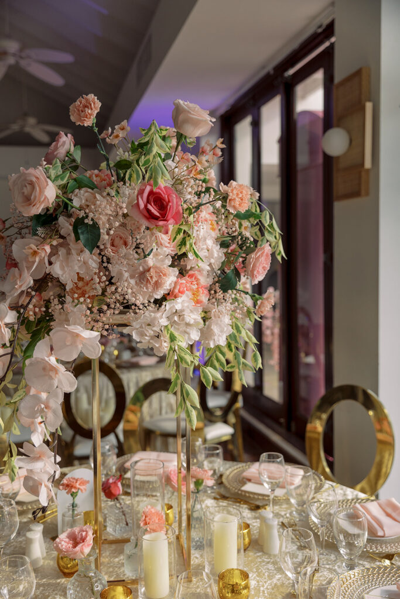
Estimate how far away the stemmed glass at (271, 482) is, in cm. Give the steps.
Opposite edges: (272, 452), (272, 512)
Real size ≈ 16.3 cm
Size in the image = 512 - 452 = 60 px
Focal length ≈ 540 px
Distance = focal length · real size / size in the image = 540 · 16.3 / 60 = 146.7 cm
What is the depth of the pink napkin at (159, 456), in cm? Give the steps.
Opposite edges: (127, 460), (176, 464)
Real size ≈ 16.9 cm
Size in the image = √((176 - 127)² + (464 - 460)²) = 49 px
Distance = focal length · real size / size in the image = 540 · 16.9 / 49 = 186.2 cm
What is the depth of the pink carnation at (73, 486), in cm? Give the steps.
Opposite edges: (62, 480), (85, 491)
Real size ≈ 6.5 cm
Size in the image = √((85 - 62)² + (491 - 480)²) = 25 px
Distance = focal length · real size / size in the image = 540 · 6.5 / 25 = 140.4 cm
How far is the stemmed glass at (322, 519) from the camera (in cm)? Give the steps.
Opposite edges: (325, 484), (325, 564)
Real size ≈ 19.2 cm
Size in the image = 564 - 484 = 80 px
Distance = focal length · real size / size in the image = 540 · 19.2 / 80 = 129.6 cm
